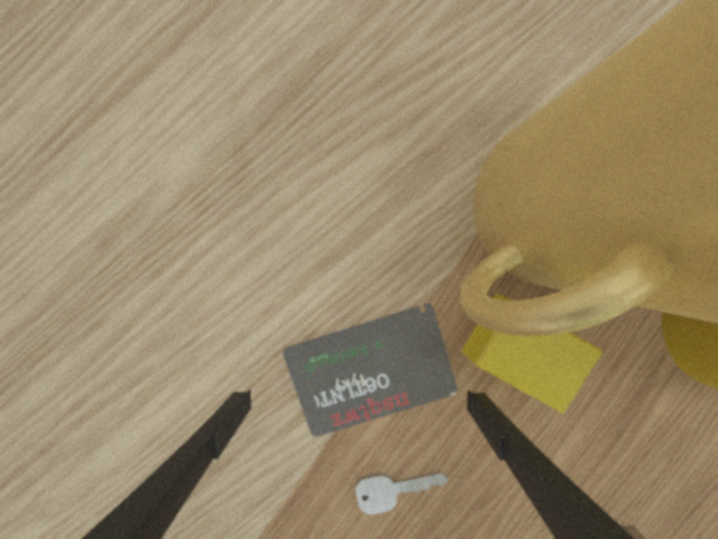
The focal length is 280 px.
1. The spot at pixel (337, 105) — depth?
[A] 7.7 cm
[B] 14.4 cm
[B] 14.4 cm
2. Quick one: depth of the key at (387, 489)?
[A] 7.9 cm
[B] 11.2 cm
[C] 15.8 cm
[C] 15.8 cm
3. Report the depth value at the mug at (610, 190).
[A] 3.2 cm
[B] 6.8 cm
[B] 6.8 cm
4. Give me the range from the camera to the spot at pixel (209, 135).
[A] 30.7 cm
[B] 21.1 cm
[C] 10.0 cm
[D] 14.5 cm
[D] 14.5 cm
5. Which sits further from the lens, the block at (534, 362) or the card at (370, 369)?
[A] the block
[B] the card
[B] the card
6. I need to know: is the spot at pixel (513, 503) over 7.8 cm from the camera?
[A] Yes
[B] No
[A] Yes
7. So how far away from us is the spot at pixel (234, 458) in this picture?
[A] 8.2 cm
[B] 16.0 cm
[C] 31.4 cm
[B] 16.0 cm
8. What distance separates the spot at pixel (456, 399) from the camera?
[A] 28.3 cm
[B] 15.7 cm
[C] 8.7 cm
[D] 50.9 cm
[B] 15.7 cm
